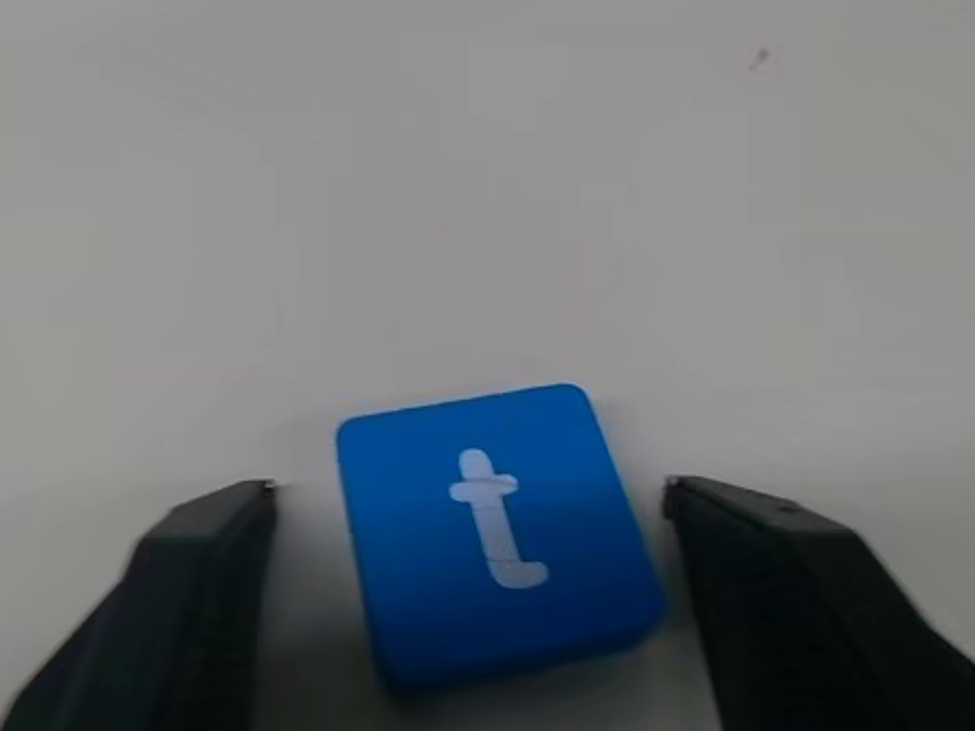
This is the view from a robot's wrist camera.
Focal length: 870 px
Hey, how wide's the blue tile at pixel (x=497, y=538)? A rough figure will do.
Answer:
I'd put it at 3 centimetres.
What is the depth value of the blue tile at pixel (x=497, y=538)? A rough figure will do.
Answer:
It's about 9 centimetres away.
